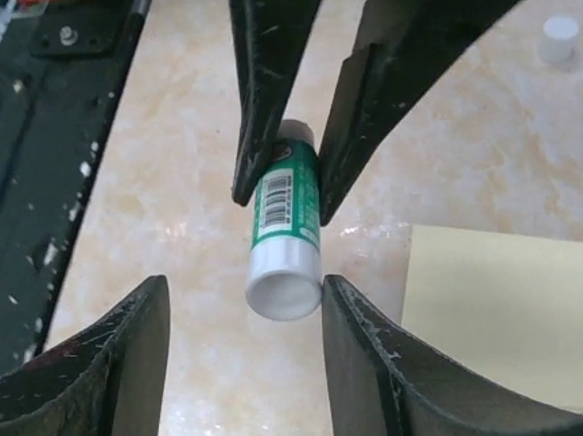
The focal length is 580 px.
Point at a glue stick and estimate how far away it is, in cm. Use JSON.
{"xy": [283, 287], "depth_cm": 14.7}
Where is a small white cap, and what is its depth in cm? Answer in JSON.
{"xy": [560, 27], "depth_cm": 34.6}
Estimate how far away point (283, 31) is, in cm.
14.2
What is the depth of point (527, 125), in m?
0.34
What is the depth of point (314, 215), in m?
0.17
